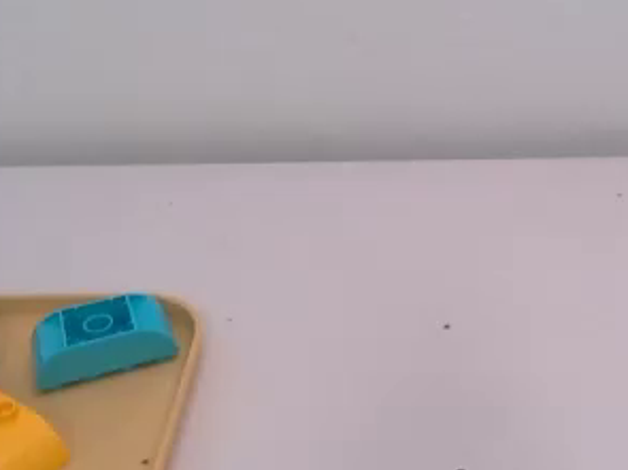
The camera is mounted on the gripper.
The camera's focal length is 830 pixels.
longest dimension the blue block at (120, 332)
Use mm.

58 mm.

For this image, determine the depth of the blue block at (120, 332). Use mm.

376 mm.

